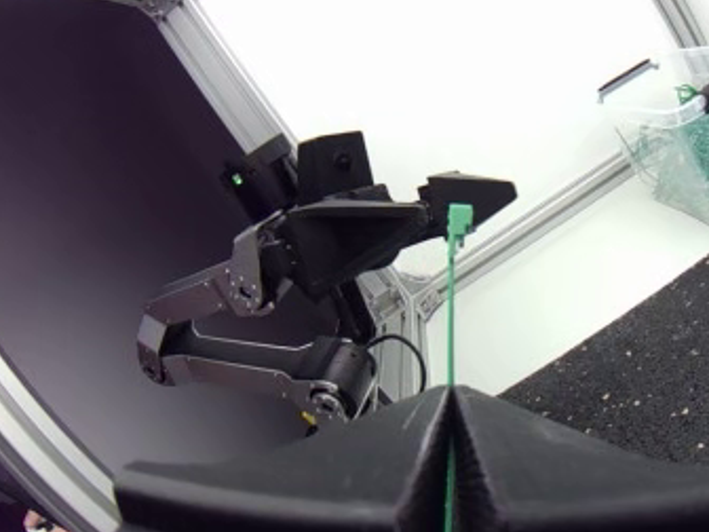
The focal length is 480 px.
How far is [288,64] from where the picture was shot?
77.5cm

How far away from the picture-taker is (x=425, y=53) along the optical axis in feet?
2.434

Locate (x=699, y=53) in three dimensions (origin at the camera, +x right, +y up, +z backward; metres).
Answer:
(0.452, 0.299, -0.482)

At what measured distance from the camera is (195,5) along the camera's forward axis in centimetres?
71.5

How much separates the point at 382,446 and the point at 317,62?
2.623 ft

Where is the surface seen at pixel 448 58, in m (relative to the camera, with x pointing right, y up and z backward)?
(0.145, 0.349, -0.739)

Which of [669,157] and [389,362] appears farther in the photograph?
[389,362]

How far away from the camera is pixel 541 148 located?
769 mm

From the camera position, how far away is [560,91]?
2.397 feet

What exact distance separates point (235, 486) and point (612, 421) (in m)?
0.397

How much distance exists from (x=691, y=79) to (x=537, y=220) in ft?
1.174

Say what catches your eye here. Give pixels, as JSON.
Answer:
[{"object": "tie", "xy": [450, 336]}]

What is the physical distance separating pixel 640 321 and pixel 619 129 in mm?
282

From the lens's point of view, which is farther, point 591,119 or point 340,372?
point 591,119

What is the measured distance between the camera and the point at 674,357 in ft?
1.139

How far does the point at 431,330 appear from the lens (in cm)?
78.2

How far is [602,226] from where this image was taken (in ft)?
2.151

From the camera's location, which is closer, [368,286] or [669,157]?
[669,157]
